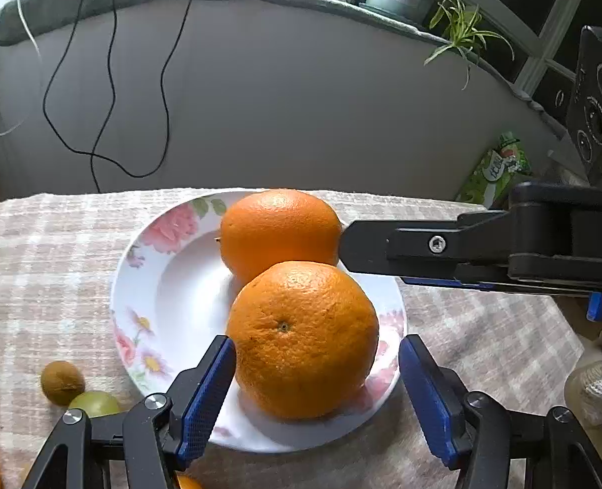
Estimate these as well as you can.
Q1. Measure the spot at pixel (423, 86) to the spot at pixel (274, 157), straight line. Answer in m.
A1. 0.345 m

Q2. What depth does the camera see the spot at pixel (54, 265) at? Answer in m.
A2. 0.174 m

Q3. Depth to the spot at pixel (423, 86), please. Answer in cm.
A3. 54.3 cm

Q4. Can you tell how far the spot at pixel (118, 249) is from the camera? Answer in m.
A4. 0.201 m

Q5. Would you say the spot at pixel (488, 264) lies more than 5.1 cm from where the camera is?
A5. yep

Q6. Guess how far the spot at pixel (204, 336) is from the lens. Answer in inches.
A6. 6.7 in

